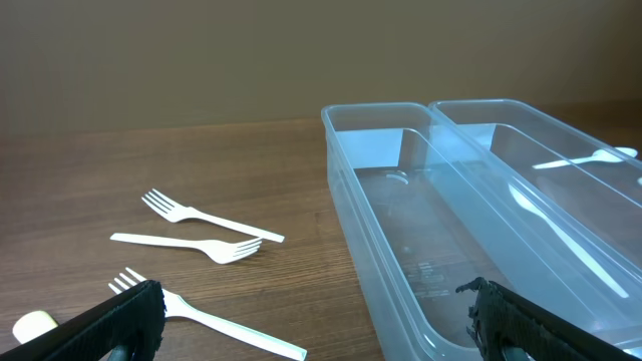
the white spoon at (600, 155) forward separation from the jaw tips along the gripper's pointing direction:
23 centimeters.
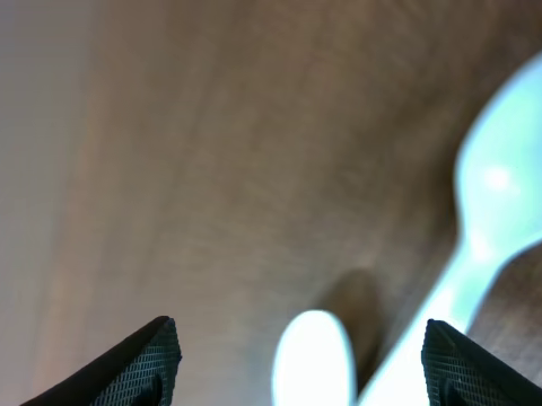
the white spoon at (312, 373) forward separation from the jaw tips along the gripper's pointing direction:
3 centimeters.
